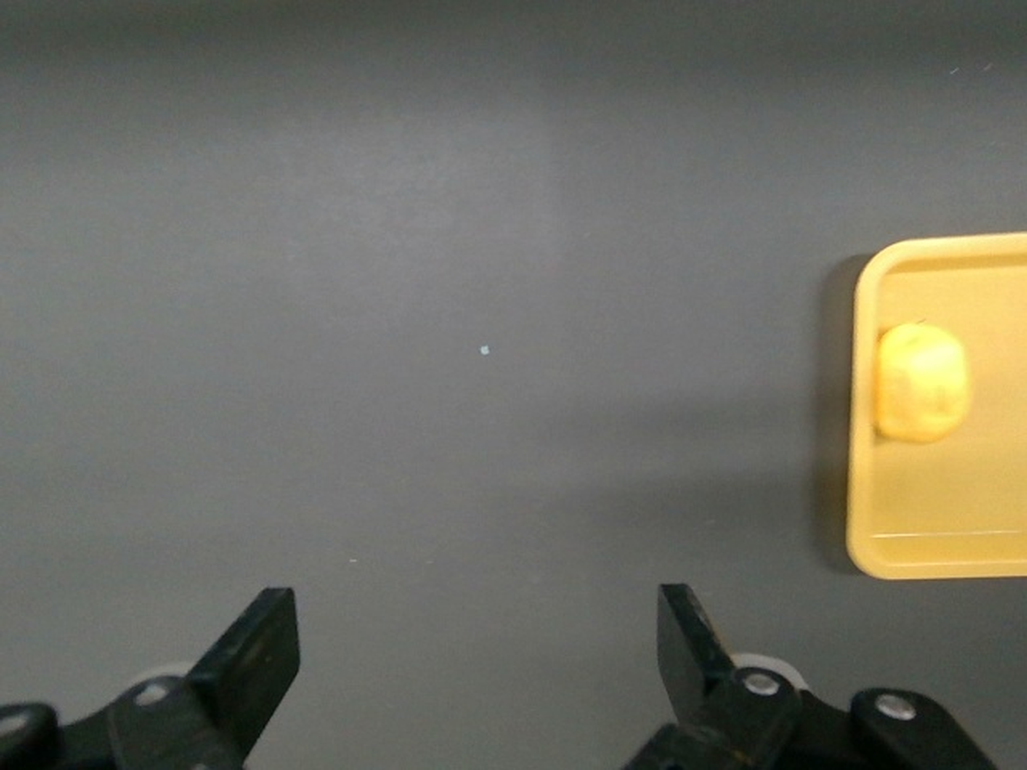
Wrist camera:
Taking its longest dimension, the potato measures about 88 mm.
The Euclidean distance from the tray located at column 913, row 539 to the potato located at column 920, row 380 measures 146 mm.
